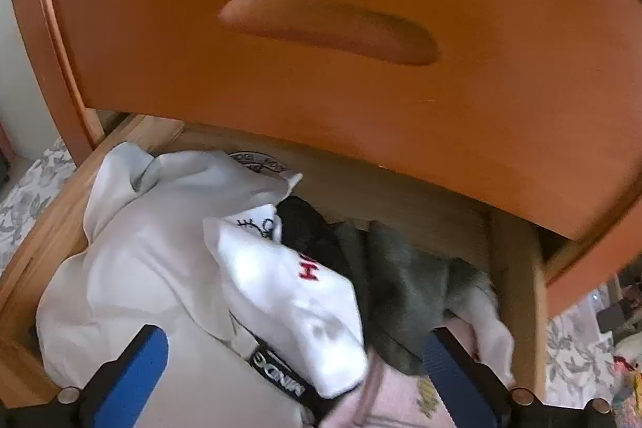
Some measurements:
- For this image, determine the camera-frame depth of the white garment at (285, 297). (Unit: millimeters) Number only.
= 152
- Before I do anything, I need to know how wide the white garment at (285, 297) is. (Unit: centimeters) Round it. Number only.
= 5
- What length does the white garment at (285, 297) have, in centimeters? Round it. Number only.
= 11
